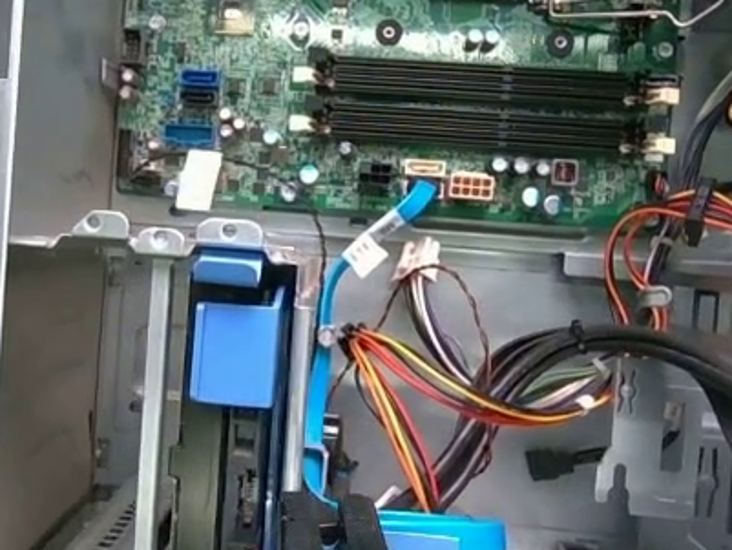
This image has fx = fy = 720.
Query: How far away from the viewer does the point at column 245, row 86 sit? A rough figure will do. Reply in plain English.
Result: The image puts the point at column 245, row 86 at a depth of 0.32 m.
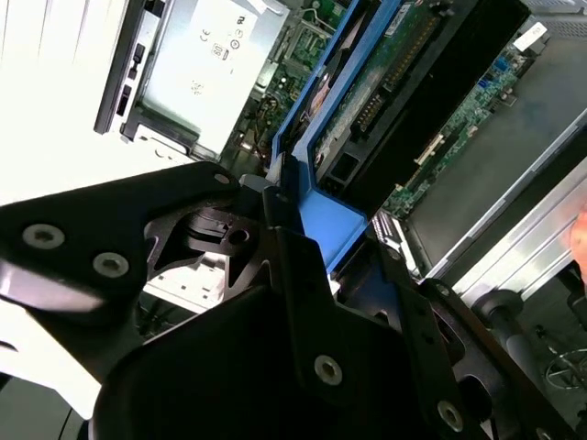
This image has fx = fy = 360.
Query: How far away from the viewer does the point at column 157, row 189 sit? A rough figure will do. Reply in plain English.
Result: The image puts the point at column 157, row 189 at a depth of 0.09 m.
